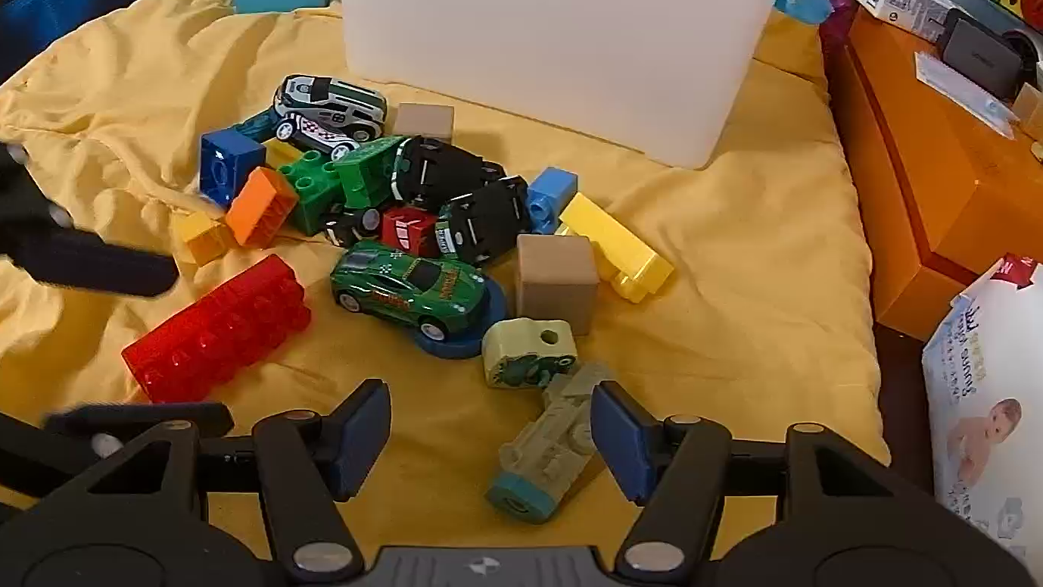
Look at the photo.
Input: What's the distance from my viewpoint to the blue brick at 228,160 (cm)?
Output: 24.6 cm.
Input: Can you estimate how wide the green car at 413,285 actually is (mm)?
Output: 27 mm.
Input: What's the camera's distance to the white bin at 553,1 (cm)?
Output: 26.5 cm.
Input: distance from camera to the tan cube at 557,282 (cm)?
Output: 20.4 cm.
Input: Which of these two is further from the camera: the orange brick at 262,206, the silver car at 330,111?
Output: The silver car.
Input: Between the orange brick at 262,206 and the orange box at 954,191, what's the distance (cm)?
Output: 32.2 cm.
